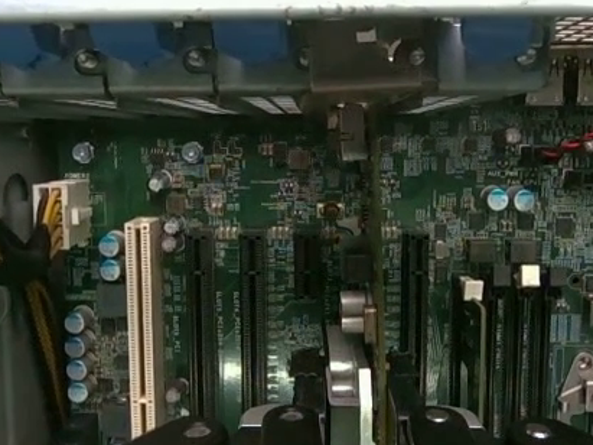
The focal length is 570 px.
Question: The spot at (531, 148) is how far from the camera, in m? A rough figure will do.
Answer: 0.21

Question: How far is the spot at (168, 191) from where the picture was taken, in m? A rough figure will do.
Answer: 0.22

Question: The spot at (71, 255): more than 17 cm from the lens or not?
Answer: Yes.

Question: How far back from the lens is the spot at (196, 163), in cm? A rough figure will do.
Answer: 22

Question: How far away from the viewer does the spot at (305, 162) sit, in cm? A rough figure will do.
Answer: 21

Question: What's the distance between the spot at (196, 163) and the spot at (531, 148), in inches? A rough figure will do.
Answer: 5

